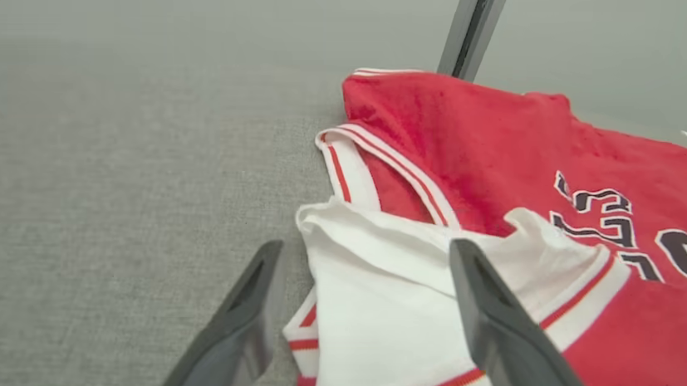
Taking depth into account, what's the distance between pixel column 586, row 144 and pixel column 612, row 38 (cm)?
Approx. 49.2 cm.
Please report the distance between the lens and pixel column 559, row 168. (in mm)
Approx. 252 mm.
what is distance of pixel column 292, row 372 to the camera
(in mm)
Approx. 147 mm.
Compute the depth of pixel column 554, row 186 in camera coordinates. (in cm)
Approx. 23.7 cm.
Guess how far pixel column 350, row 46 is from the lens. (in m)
Approx. 0.681 m.
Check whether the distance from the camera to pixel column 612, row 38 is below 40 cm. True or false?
False.
